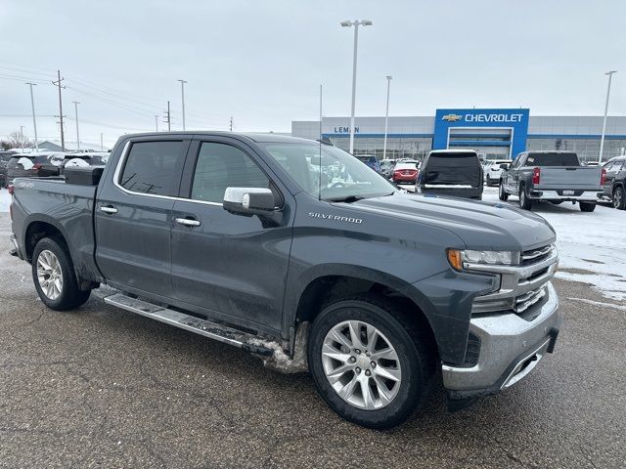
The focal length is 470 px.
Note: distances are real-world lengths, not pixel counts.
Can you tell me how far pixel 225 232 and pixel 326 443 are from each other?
159 centimetres

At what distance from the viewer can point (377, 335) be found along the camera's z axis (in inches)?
113

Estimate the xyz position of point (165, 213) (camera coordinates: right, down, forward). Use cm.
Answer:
(-120, -17, 381)

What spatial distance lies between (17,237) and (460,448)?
201 inches

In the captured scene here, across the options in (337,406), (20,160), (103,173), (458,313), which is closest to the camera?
(458,313)

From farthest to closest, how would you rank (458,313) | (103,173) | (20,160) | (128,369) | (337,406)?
(20,160), (103,173), (128,369), (337,406), (458,313)

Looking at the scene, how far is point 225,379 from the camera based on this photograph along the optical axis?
3.57 meters

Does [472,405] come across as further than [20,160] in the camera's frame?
No

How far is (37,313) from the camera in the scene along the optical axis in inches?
197

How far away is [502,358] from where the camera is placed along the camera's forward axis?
261cm

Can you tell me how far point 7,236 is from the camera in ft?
31.3

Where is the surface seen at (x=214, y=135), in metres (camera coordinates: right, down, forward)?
(-0.79, -0.80, 3.77)

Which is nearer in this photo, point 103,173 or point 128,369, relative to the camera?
point 128,369

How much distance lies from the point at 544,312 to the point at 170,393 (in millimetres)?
2613

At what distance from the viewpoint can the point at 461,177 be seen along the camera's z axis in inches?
476

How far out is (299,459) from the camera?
267 cm

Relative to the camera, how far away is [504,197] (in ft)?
60.0

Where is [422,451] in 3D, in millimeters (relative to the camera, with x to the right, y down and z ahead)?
(643, 1283, 2758)

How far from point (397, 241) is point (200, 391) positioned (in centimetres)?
183

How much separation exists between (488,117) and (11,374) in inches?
2381

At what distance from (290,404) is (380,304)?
3.36 feet

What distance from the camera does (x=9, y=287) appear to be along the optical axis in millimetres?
5953

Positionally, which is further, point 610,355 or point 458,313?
point 610,355
